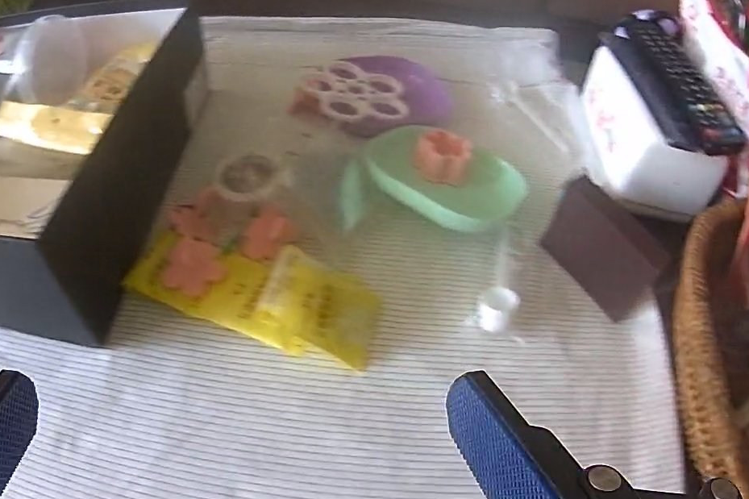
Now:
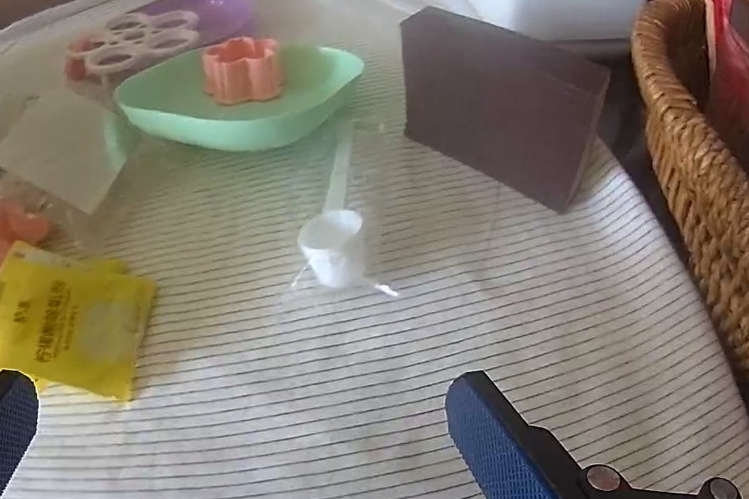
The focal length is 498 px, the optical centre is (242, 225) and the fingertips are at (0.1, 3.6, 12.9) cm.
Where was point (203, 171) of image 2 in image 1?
[411, 227]
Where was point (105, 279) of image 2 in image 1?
[354, 289]
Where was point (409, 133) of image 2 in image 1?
[544, 245]
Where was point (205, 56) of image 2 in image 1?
[421, 139]
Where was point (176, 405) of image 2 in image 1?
[389, 378]
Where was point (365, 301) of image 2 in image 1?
[504, 343]
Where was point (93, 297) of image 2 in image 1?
[348, 300]
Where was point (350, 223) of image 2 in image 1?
[511, 299]
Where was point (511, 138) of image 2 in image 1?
[603, 273]
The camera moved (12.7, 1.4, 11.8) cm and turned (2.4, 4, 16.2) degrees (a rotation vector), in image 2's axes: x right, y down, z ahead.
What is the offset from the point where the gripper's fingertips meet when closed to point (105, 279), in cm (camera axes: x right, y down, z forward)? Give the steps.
Same point in image 1: (354, 289)
Lens distortion: small
Corrected for the turn = (354, 289) rotated by (-2.4, -4, -16.2) degrees = (335, 280)
Parallax in x = 335 - 105 = 230 px
Pixels from centre = 335 - 242 = 93 px
Depth = (focal length · move right - pixels from centre · move ahead) / parallax = (498 · 12.7 - 93 · 11.8) / 230 = (6324.6 - 1097.4) / 230 = 5227.2 / 230 = 22.7 cm
Right of the camera ≈ -6.4 cm
Down from the camera ≈ 2.5 cm
Offset = (right, down, depth) - fingertips = (-6.4, 2.5, 22.7) - (0.1, 3.6, 12.9) = (-6.5, -1.1, 9.8) cm
Would closing now pinch that exact spot? no
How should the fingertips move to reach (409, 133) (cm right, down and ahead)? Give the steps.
Same point in image 1: (544, 245)
Lens distortion: too large to triangulate
Estimated depth ≈ 25.3 cm
Right of the camera ≈ 8.9 cm
Down from the camera ≈ -4.9 cm
Offset = (right, down, depth) - fingertips = (8.9, -4.9, 25.3) - (0.1, 3.6, 12.9) = (8.8, -8.5, 12.4) cm
Would closing now pinch that exact spot? no
